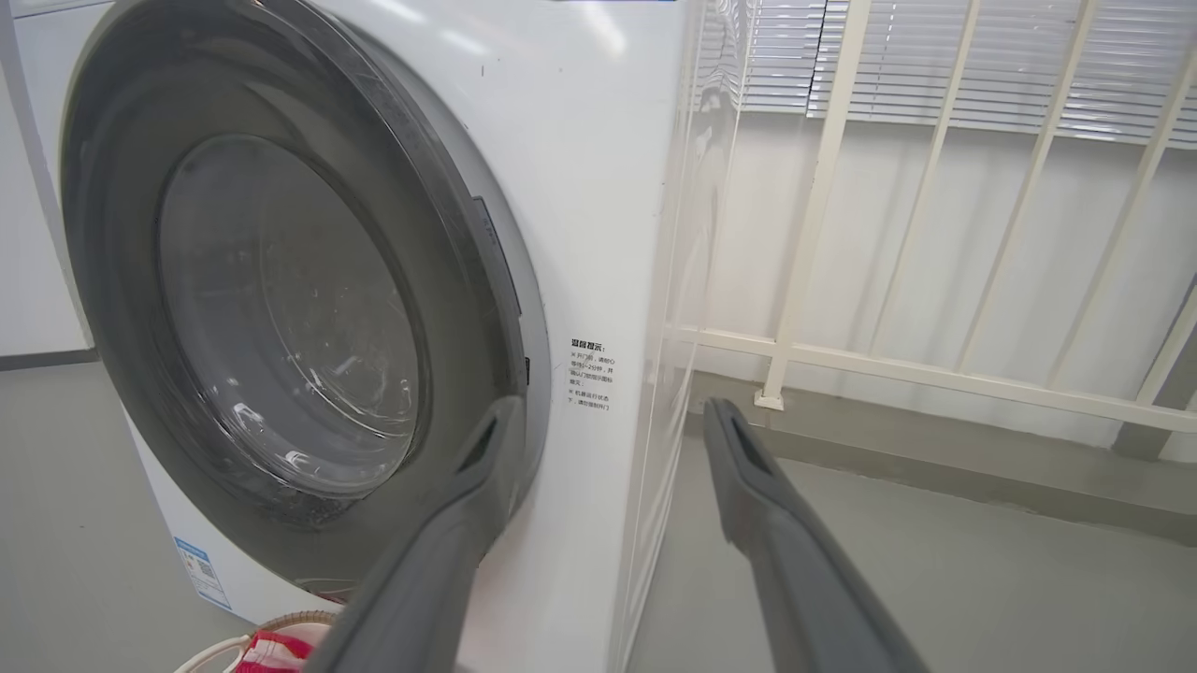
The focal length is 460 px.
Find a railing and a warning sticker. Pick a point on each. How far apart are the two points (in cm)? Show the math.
Railing: pixel (811, 224), depth ≈ 95.0 cm
Warning sticker: pixel (591, 374), depth ≈ 29.9 cm
Offset in the image plane ≈ 52.0 cm
Depth offset = 95.0 - 29.9 = 65.1 cm
Straight-line distance = √(offset in the image plane² + depth offset²) = √(52.0² + 65.1²) = 83.3 cm
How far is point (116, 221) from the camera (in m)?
0.368
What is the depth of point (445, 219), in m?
0.238
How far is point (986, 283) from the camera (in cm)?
95.6
